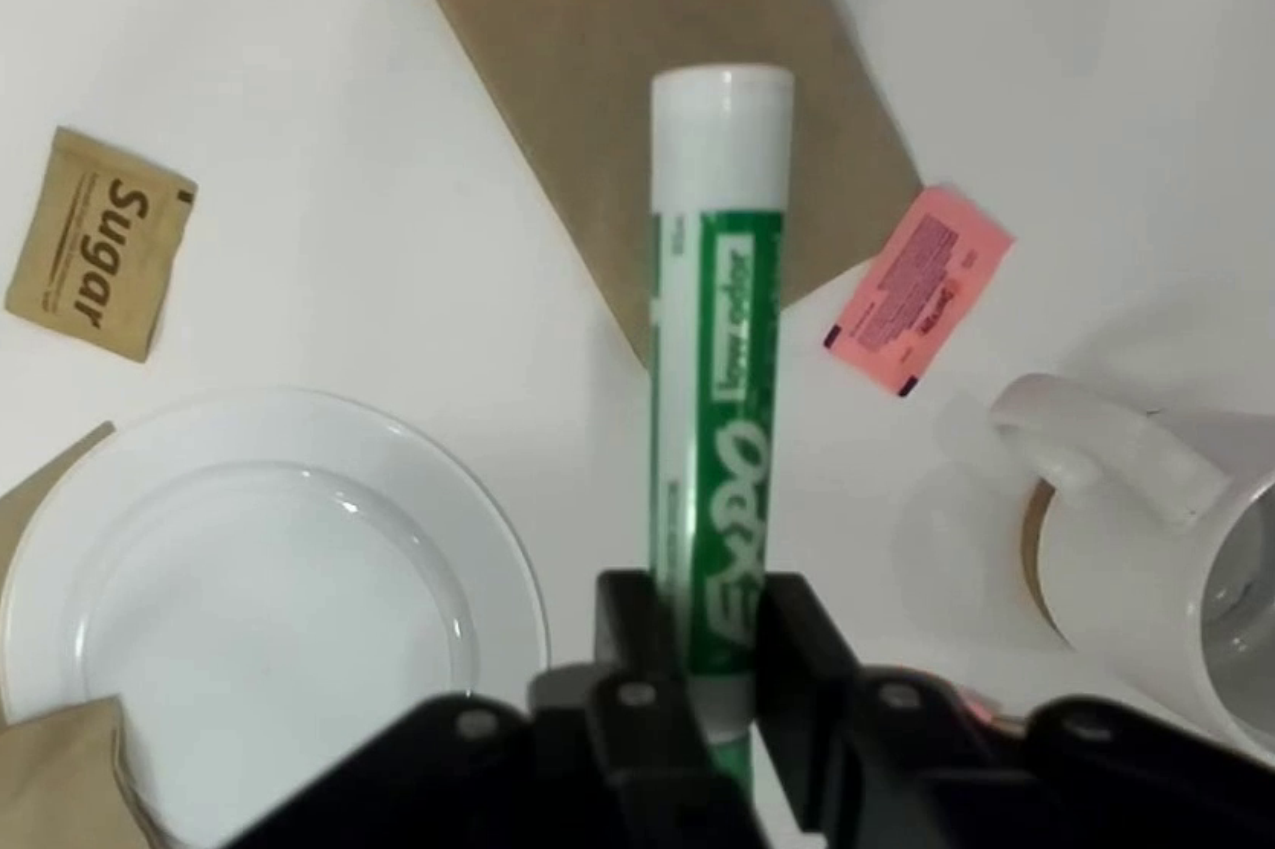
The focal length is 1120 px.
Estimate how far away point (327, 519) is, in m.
0.375
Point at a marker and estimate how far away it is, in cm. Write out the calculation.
Position in the image: (716, 355)
Edge pixels: (650, 429), (774, 430)
Size in pixels = sqrt((774 - 650)**2 + (430 - 429)**2) = 124 px
Real size ~ 1.7 cm
Depth = focal length * real size / size in pixels = 1120 * 1.7 / 124 = 15.4 cm
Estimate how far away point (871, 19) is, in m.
0.356
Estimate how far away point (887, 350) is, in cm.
37.0
